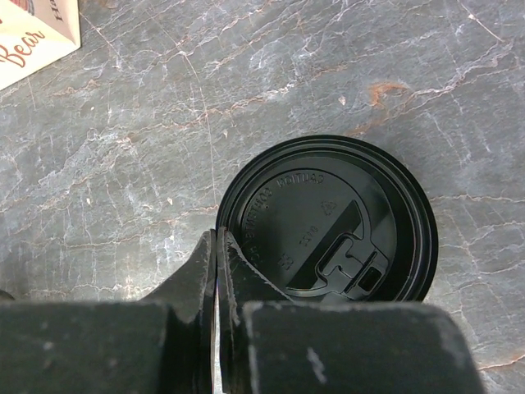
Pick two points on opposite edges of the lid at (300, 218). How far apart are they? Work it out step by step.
Real span ≈ 8.5 cm
Opposite edges: (217, 218), (434, 218)
Apparent span = 434 − 217 = 217 px
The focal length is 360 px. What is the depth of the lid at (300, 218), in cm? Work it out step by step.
Distance from the camera = focal length × real span ÷ apparent span = 360 × 8.5 ÷ 217 = 14.1 cm
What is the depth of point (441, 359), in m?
0.030
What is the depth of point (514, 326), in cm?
15.5
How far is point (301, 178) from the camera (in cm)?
14.8
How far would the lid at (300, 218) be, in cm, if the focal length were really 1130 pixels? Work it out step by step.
Distance from the camera = focal length × real span ÷ apparent span = 1130 × 8.5 ÷ 217 = 44.3 cm
